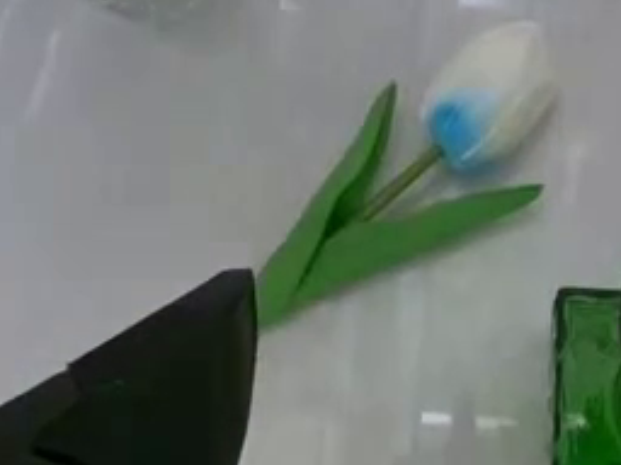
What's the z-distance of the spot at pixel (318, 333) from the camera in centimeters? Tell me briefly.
It's roughly 26.0 centimetres from the lens.
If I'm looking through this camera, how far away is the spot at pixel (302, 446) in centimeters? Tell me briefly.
25.3 centimetres.
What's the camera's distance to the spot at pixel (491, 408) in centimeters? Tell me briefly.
I'd estimate 24.0 centimetres.
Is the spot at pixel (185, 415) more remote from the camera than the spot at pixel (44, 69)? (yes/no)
No
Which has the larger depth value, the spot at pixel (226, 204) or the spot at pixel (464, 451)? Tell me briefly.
The spot at pixel (226, 204) is the farther one.
